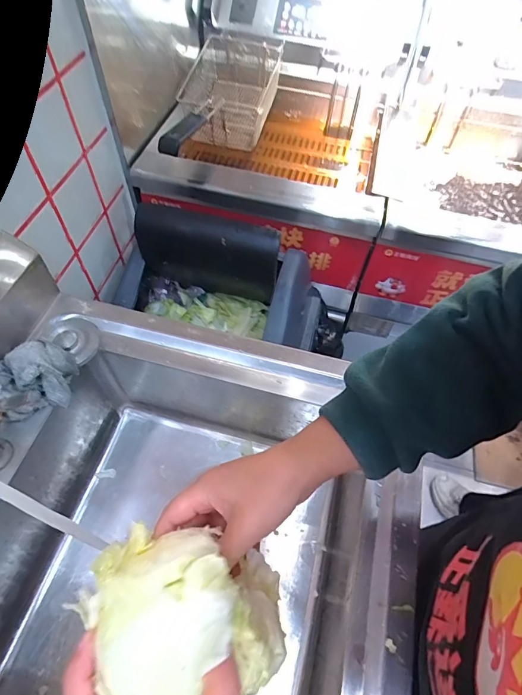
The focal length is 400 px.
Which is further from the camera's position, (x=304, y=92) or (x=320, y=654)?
(x=304, y=92)

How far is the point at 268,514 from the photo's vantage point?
27.8 cm

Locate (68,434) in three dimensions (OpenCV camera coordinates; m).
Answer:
(-0.285, 0.129, 0.594)

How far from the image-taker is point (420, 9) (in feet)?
3.22

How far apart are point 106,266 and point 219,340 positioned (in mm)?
408

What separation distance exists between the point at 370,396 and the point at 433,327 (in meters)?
0.07

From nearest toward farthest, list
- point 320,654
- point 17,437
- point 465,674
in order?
point 465,674, point 17,437, point 320,654

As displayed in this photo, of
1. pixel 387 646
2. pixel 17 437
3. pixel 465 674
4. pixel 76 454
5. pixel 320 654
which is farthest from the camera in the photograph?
pixel 76 454

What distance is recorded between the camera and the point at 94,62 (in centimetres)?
64.1

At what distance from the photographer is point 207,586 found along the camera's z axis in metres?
0.22

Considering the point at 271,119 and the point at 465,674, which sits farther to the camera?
the point at 271,119

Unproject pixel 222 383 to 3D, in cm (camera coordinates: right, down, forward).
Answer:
(-5.4, 5.0, 56.2)

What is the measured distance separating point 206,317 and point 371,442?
59.0 cm

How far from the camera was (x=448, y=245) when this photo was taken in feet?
2.48

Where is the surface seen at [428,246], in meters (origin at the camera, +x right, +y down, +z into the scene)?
(0.321, -0.194, 0.767)

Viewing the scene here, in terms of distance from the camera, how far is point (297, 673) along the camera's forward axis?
1.777 feet

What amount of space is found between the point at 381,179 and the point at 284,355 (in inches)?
34.42

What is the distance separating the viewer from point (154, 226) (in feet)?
2.25

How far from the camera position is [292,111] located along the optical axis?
1048 mm

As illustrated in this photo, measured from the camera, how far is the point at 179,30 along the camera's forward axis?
989 mm

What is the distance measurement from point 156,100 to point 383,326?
78.4cm

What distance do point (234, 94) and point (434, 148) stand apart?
0.53 metres

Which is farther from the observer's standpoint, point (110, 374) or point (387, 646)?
point (110, 374)
